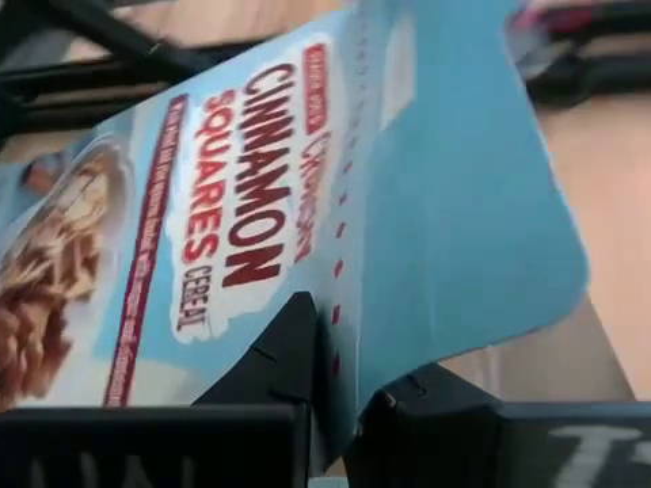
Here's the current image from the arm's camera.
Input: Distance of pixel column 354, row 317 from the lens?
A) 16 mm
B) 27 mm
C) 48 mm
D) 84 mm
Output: D) 84 mm
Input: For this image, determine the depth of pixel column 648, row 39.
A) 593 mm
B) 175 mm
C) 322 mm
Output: C) 322 mm
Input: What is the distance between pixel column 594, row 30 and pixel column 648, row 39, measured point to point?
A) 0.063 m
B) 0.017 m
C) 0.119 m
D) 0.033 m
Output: D) 0.033 m
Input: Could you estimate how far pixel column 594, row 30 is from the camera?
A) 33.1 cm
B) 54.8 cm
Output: A) 33.1 cm
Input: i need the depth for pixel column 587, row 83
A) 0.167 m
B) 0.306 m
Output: B) 0.306 m
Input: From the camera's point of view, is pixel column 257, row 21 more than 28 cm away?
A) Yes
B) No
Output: A) Yes
